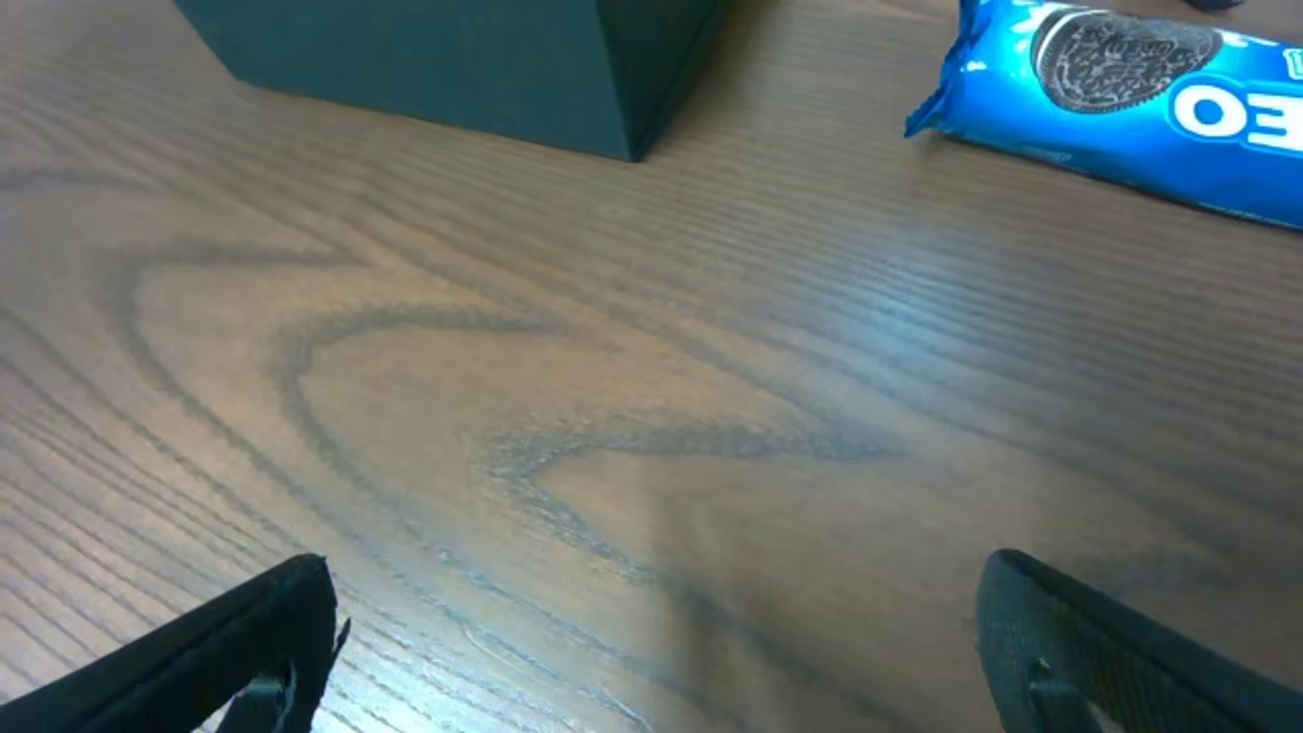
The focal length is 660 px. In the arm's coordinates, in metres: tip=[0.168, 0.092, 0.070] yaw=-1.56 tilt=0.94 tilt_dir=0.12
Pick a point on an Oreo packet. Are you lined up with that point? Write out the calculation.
Oreo packet: pixel (1147, 100)
Going straight down, the gripper lands at: (694, 659)
Error right in the picture ≈ 0.136 m
Error up in the picture ≈ 0.142 m
Picture right, in the arm's axes = (cos(yaw), sin(yaw)) = (cos(-1.56), sin(-1.56)) = (0.011, -1.000)
Picture up, in the arm's axes = (-sin(yaw), cos(yaw)) = (1.000, 0.011)
Move = error right × picture right + error up × picture up = 0.136 × (0.011, -1.000) + 0.142 × (1.000, 0.011) = (0.143, -0.134) m
Goal = tip + move = (0.168, 0.092) + (0.143, -0.134) = (0.311, -0.042) m
Distance to move = √(0.143² + (-0.134)²) = 0.196 m
Lined up (within 0.02 m)? 0.196 ≥ 0.02, so no
